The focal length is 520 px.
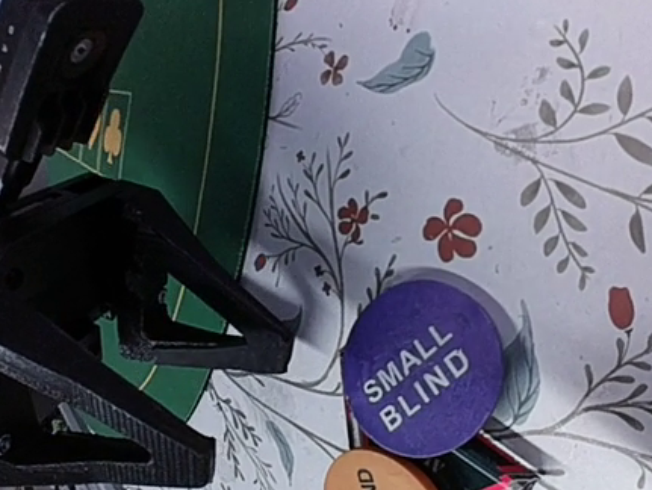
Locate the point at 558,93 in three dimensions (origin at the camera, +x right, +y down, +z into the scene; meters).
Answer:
(0.053, -0.036, 0.108)

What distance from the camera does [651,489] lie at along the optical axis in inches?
3.63

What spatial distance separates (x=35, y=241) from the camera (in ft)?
0.45

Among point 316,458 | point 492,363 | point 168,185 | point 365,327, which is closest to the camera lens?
point 492,363

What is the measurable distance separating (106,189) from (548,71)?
0.480 feet

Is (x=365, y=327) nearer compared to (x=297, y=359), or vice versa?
(x=365, y=327)

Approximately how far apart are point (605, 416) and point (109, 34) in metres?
0.15

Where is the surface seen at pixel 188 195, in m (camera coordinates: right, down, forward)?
(-0.062, -0.022, 0.226)

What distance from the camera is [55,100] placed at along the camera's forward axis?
12.0 cm

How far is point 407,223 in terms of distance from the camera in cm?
14.2

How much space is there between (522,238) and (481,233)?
0.01 meters

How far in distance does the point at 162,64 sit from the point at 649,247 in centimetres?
23.5

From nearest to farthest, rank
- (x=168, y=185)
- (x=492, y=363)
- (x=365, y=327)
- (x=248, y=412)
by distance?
(x=492, y=363) < (x=365, y=327) < (x=248, y=412) < (x=168, y=185)

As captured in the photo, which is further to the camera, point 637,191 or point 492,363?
point 492,363

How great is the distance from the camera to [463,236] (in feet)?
0.42

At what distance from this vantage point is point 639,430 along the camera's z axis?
0.313ft

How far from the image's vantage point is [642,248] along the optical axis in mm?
95

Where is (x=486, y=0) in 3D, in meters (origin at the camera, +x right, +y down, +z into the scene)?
(0.040, -0.064, 0.119)

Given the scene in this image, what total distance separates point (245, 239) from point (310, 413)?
0.229ft

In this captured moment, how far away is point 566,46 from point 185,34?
0.18 meters

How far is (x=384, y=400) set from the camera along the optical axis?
0.431 feet

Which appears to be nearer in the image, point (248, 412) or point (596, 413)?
point (596, 413)

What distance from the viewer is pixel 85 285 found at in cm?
17.1
